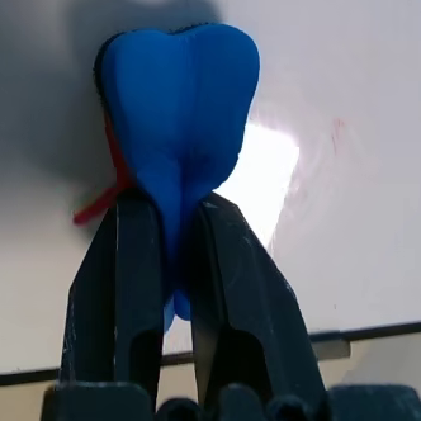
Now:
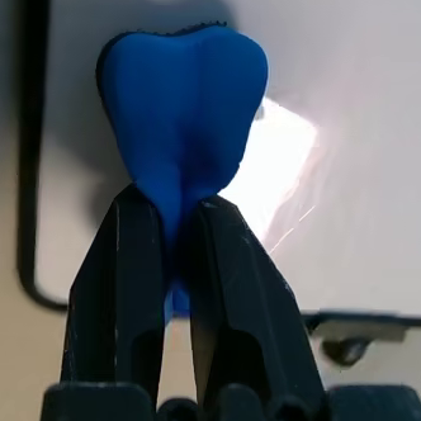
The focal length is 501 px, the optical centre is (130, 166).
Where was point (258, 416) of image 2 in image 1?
on the gripper
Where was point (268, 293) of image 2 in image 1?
on the gripper
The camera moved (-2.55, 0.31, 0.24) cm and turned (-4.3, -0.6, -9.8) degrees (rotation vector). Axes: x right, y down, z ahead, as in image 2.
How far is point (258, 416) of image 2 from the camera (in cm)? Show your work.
Match in image 1: it moves with the camera, so can't triangulate
Estimated depth ~ 6.2 cm
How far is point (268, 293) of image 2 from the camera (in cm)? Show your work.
Match in image 1: it moves with the camera, so can't triangulate
Estimated depth ~ 8.6 cm
